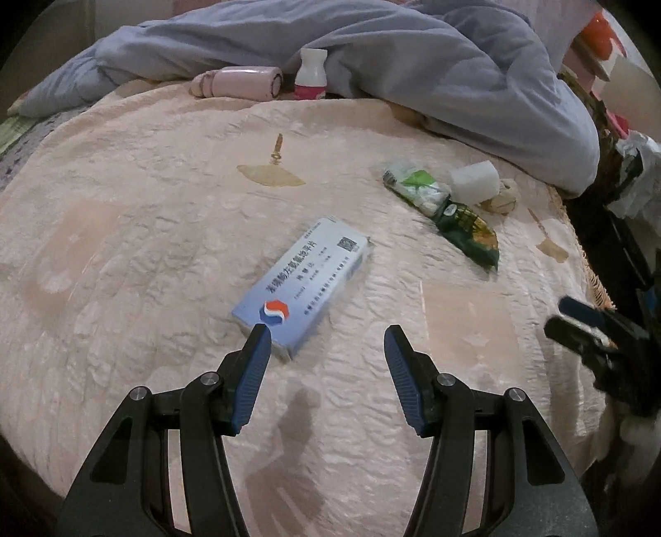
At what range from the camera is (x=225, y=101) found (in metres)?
0.309

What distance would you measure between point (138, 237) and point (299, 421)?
19.3 centimetres

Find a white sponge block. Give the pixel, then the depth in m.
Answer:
(474,181), 0.230 m

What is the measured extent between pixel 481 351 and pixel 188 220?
0.885 feet

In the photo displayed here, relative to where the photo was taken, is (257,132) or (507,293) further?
(257,132)

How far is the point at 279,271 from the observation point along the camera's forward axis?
16.7 centimetres

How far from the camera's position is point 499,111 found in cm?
23.1

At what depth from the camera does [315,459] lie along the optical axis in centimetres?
11.6

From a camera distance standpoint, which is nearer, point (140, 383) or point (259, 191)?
point (140, 383)

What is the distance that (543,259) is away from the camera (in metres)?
0.239

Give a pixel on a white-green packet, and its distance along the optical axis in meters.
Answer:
(415, 188), 0.248 meters

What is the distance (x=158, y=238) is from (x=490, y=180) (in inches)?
13.05

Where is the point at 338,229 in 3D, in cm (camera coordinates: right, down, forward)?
(0.9, -3.1, 19.8)

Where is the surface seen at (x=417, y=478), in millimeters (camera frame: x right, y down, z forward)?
(57, 131, 111)

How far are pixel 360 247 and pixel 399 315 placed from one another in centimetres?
5.9

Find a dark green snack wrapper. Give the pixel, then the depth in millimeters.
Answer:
(468,233), 228 millimeters

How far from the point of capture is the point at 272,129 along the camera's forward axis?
28.6cm

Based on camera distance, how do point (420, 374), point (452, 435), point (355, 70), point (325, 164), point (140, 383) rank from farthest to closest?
point (355, 70) → point (325, 164) → point (140, 383) → point (420, 374) → point (452, 435)

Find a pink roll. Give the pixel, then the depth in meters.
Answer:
[237,83], 0.298 meters

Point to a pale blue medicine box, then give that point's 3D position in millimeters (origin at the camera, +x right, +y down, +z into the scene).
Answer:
[301,284], at (-16, 10, 162)

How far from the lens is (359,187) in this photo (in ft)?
0.845

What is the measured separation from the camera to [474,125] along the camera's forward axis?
0.898ft

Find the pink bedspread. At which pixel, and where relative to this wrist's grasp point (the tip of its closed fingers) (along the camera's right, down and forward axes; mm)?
(124, 256), offset (-168, -46, 32)
